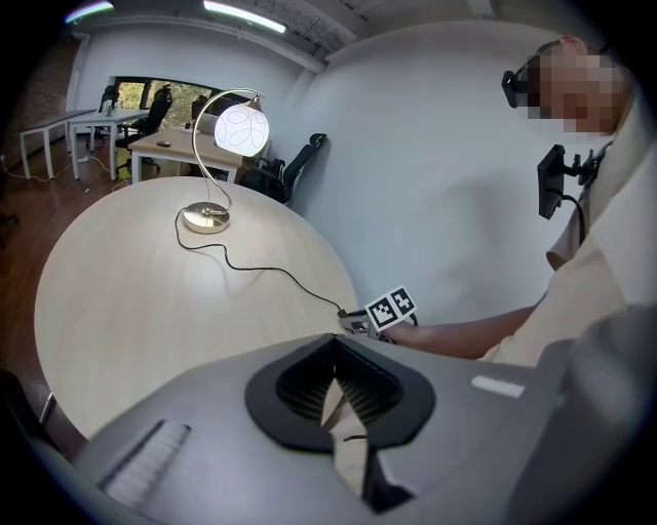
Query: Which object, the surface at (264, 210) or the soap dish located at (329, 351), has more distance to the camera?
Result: Soap dish not visible
Query: Locate a lamp with one point.
Result: (241, 130)
